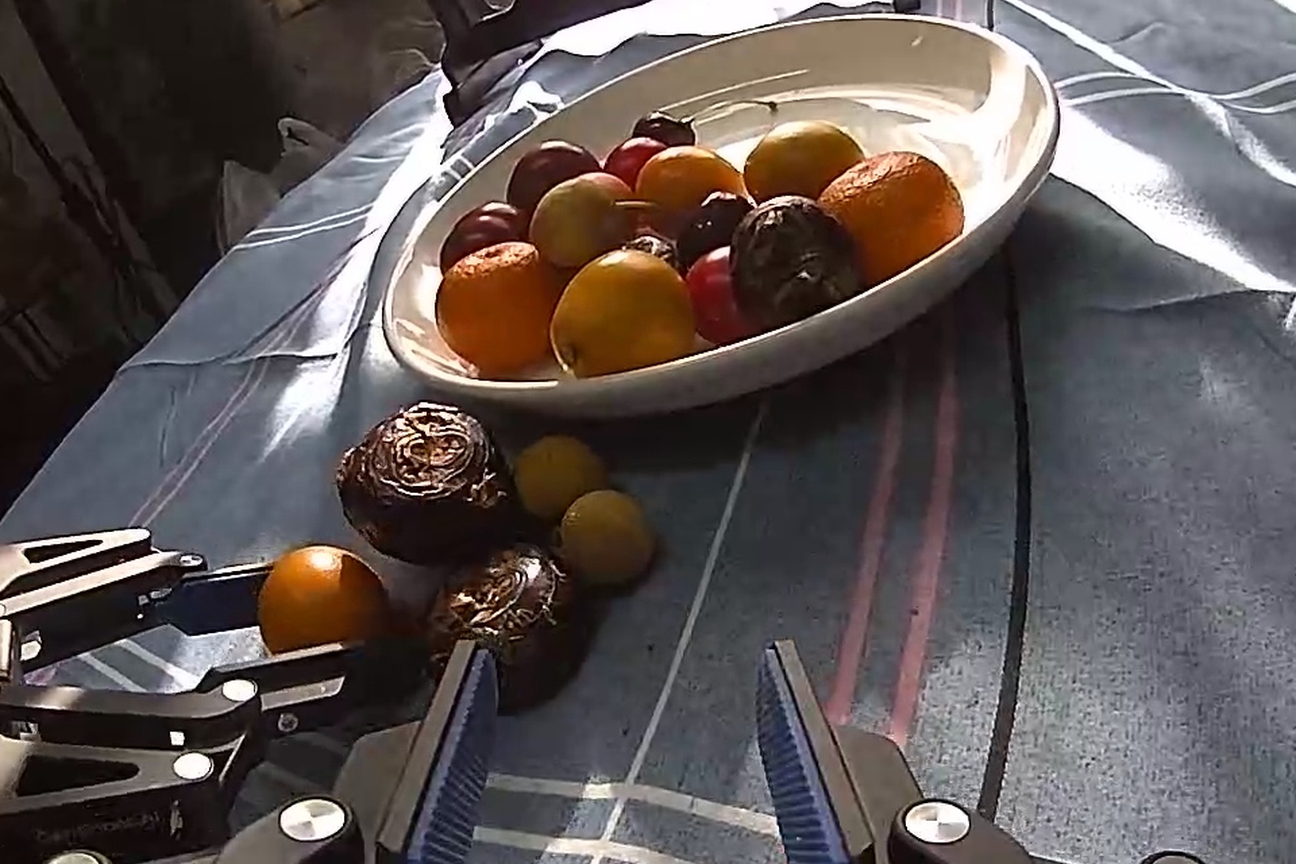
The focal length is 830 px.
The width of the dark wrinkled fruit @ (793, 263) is 3.1 cm.
